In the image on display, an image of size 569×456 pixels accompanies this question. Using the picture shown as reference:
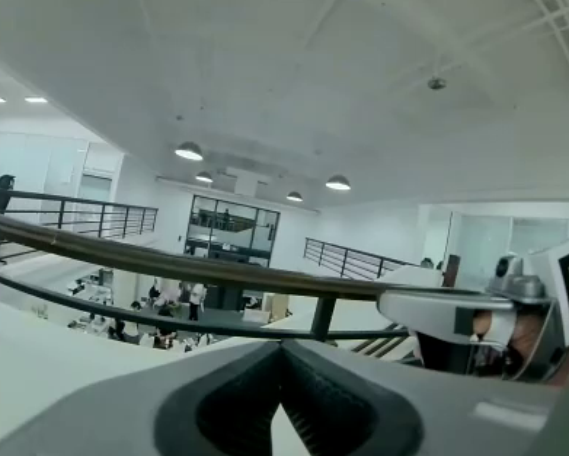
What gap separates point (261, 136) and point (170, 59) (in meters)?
2.77

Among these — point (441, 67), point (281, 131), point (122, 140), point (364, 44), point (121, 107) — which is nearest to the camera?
point (441, 67)

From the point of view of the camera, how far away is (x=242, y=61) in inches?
119.06

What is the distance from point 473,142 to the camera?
2953 mm

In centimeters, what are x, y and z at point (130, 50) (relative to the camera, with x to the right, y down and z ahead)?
(-235.9, -278.8, 242.2)

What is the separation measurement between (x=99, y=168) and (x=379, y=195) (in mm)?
6779

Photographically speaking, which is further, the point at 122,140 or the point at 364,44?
the point at 122,140

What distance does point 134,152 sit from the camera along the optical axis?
426.8 cm

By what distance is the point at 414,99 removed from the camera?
305.8 cm

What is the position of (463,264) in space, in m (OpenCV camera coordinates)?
(4.156, 0.817, 4.278)

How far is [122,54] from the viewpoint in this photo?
7.698 feet

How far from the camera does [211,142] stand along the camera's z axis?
18.464 ft

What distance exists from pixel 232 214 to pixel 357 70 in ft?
18.99

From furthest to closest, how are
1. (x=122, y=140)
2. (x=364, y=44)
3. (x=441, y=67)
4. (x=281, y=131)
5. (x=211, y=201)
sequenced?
(x=211, y=201) → (x=281, y=131) → (x=122, y=140) → (x=364, y=44) → (x=441, y=67)

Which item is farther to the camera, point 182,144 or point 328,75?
point 182,144

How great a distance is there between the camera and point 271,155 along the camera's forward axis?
19.809 feet

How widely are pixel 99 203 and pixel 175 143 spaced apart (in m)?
3.07

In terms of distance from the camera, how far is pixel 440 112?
3.10 meters

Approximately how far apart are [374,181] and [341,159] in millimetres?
1051

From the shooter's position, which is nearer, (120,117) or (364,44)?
(364,44)

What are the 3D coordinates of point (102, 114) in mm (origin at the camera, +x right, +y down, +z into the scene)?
(-2894, -1852, 2680)

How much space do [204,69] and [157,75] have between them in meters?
0.93

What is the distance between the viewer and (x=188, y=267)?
63.8cm
